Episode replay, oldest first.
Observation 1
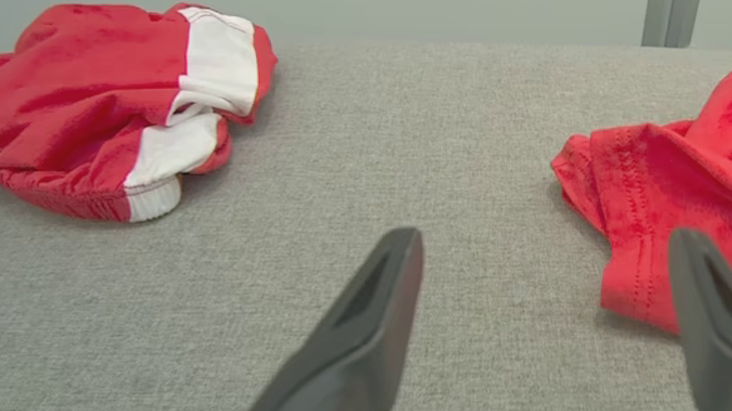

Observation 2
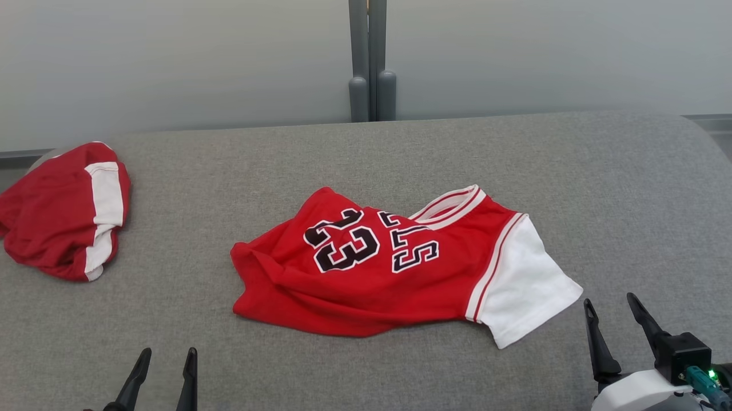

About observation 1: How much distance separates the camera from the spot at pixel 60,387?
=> Approximately 24.0 cm.
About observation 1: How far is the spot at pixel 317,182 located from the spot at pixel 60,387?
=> Somewhere around 13.3 cm.
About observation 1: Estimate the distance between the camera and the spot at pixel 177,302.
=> I'd estimate 26.4 cm.
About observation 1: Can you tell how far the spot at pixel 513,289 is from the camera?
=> About 24.0 cm.
